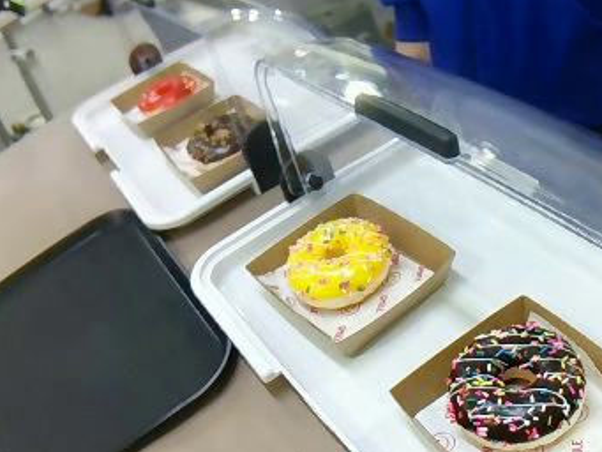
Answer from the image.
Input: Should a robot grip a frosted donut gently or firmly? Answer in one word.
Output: Gently
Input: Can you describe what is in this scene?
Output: Several donuts with different toppings sit in open cardboard boxes on white trays with clear covers. An empty tray lies on the counter beside them. Part of a person in a bright top can be seen in the background.
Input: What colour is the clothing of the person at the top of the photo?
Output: Bright blue.
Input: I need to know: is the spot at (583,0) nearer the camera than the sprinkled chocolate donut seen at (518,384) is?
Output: No.
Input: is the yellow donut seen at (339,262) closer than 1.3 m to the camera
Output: Yes.
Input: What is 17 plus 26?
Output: 17 plus 26 is 43.
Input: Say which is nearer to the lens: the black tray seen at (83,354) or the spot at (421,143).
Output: spot at (421,143)
